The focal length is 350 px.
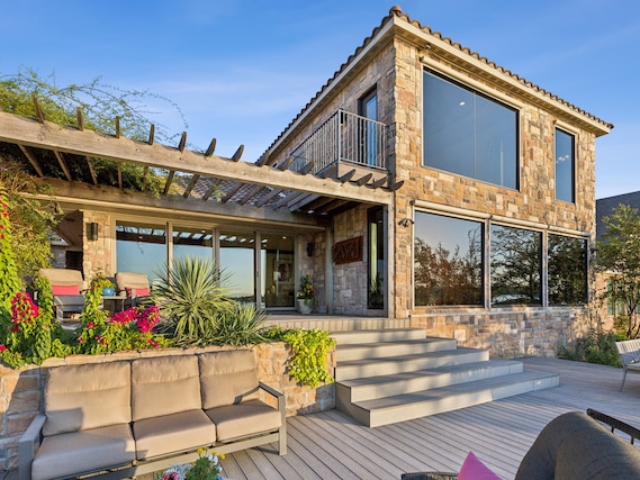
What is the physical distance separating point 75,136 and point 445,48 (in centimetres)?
662

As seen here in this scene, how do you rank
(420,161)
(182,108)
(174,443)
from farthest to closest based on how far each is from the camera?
(420,161) → (182,108) → (174,443)

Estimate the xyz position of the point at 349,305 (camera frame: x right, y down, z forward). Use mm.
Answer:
(644, 1440, 7694)

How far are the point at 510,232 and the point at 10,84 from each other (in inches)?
382

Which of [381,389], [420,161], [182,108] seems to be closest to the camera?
[381,389]

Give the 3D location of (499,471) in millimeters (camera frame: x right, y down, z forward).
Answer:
(1518, 1956, 2960)

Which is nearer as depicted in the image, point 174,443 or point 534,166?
point 174,443

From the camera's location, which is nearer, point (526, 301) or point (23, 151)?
point (23, 151)

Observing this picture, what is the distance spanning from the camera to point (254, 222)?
7.99 meters

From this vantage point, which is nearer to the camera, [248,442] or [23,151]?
[248,442]

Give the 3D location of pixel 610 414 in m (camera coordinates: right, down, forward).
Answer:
(3.69, 2.22, 4.48)

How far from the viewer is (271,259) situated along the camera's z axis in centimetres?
904

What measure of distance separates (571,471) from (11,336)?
4.01 m

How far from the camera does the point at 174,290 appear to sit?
432 centimetres

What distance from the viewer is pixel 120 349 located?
3.44 m

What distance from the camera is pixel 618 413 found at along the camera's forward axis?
4.55m

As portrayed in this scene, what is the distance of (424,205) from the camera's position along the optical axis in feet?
23.0

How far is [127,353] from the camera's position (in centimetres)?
340

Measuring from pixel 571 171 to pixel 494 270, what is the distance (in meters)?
4.58

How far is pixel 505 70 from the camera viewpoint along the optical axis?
7899mm

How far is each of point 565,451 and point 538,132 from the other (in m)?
9.66

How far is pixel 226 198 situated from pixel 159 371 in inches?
171

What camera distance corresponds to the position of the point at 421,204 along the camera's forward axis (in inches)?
274
